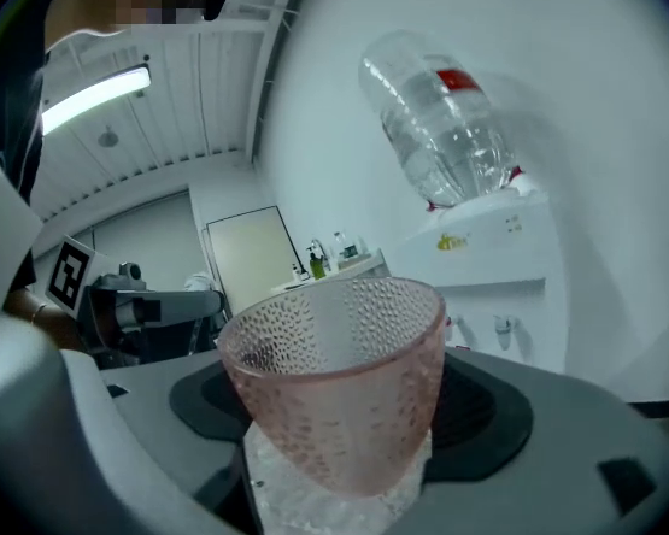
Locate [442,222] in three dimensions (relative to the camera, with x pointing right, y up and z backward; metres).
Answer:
(0.183, 0.074, -0.273)

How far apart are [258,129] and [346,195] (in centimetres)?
198.0

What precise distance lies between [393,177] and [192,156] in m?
2.890

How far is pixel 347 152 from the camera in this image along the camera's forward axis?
85.6 centimetres

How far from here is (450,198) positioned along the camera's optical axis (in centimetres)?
29.6

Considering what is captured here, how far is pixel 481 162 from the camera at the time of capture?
22.6 centimetres

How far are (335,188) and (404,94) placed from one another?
0.829 m

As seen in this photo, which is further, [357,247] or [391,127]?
[357,247]

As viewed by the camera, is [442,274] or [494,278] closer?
[494,278]

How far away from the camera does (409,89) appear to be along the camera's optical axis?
0.788 ft

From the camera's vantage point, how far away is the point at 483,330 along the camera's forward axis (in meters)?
0.252

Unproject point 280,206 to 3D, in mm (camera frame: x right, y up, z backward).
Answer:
(-665, 735, -2095)

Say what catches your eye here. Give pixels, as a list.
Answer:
- pink dimpled cup (335, 399)

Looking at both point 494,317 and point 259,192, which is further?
point 259,192

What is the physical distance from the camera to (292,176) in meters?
1.530

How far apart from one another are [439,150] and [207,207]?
107.72 inches

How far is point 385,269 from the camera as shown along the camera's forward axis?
920mm

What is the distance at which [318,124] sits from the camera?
3.150ft
